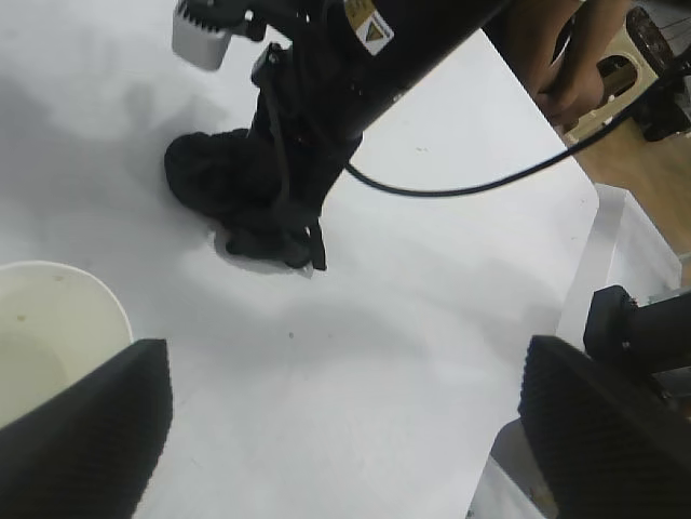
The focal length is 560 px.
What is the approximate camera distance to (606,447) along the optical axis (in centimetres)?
8.9

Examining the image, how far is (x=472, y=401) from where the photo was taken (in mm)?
467

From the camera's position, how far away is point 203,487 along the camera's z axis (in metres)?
0.306

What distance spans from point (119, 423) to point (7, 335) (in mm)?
217

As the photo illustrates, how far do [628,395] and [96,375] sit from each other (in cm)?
9.2

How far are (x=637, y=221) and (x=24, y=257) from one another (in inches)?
64.28

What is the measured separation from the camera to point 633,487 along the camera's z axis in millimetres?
81

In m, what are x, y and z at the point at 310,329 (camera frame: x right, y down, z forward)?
(-0.028, 0.061, 0.389)

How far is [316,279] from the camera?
0.408m

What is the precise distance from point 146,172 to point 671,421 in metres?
0.329

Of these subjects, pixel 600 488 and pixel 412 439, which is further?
pixel 412 439

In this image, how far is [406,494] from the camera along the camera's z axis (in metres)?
0.390

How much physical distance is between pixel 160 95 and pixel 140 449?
31.8 cm

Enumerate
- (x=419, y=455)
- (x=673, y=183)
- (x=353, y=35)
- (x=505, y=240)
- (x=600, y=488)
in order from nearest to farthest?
(x=600, y=488) < (x=353, y=35) < (x=419, y=455) < (x=505, y=240) < (x=673, y=183)

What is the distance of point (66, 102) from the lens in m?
0.335

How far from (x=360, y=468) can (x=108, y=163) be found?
0.254 m

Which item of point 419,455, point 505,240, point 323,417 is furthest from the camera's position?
point 505,240

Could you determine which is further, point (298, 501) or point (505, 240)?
point (505, 240)

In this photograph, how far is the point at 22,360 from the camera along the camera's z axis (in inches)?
10.66

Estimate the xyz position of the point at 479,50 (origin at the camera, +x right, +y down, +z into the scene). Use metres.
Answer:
(0.161, -0.239, 0.692)

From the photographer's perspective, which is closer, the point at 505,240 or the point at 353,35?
the point at 353,35

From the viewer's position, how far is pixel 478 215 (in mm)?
571

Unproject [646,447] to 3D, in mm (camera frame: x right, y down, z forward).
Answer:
(41, 29, 78)
